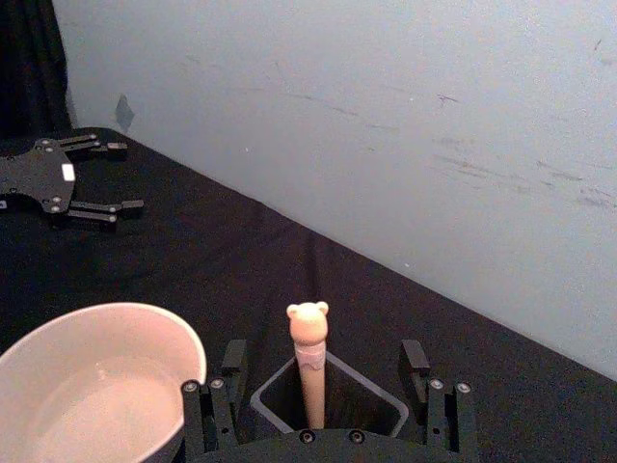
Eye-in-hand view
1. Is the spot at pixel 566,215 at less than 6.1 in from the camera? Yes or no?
no
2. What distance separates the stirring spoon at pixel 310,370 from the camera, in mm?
197
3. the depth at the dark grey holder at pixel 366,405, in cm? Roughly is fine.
20
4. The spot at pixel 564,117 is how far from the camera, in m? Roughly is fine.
0.34
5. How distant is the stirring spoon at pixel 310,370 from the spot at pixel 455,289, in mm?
321
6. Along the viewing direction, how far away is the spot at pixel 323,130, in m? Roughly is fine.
0.49
